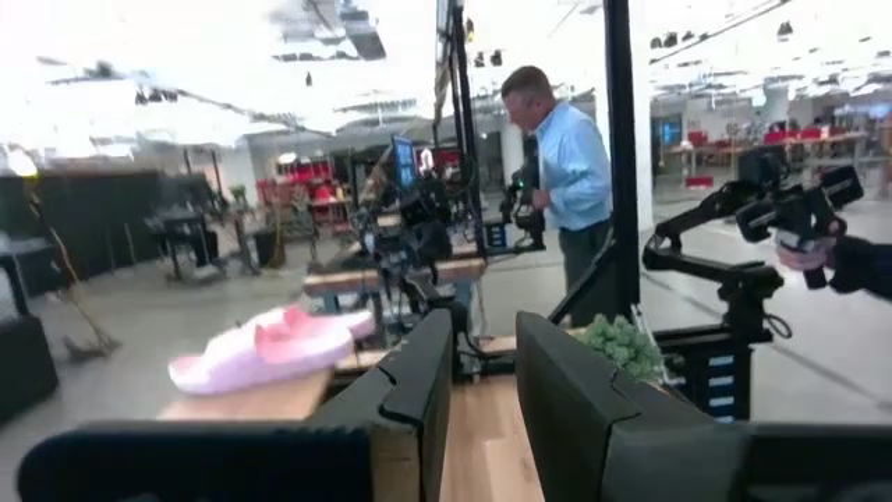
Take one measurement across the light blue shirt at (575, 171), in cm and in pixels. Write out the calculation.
True size: about 53.5 cm
Endpoints: (567, 104), (582, 227)
Size in the image = sqrt((582 - 567)^2 + (227 - 104)^2) = 124 px
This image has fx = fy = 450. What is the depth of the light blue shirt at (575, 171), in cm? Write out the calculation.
Depth = focal length * true size / size in the image = 450 * 53.5 / 124 = 194.2 cm
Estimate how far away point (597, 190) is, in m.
1.772
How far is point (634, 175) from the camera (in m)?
0.823
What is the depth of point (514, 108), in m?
2.018
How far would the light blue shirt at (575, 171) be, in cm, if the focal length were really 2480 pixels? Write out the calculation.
Depth = focal length * true size / size in the image = 2480 * 53.5 / 124 = 1070.0 cm
